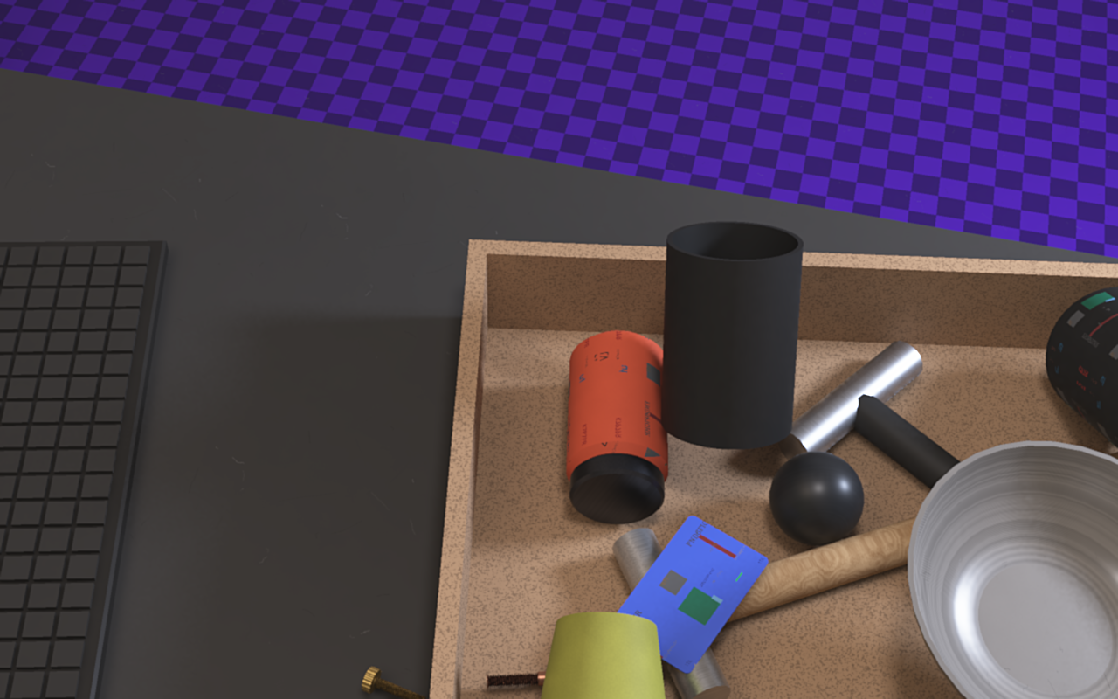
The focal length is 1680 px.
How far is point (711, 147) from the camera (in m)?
2.181
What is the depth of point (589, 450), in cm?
98.5
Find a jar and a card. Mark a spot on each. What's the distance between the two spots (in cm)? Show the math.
Jar: at (616, 428), depth ≈ 98.6 cm
Card: at (694, 590), depth ≈ 95.2 cm
Difference in the image plane ≈ 10.0 cm
Depth difference = 98.6 - 95.2 = 3.4 cm
Total distance = √(difference in the image plane² + depth difference²) = √(10.0² + 3.4²) = 10.6 cm
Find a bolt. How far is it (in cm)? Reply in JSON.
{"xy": [386, 686], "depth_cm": 93.5}
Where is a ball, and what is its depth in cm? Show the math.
Location: (817, 498)
Opposite edges: (769, 498), (864, 498)
Span in pixels = 864 - 769 = 95 px
True span ≈ 5.5 cm
Distance from the camera = focal length × true span / span in pixels = 1680 × 5.5 / 95 = 97.3 cm
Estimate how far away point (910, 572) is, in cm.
86.7
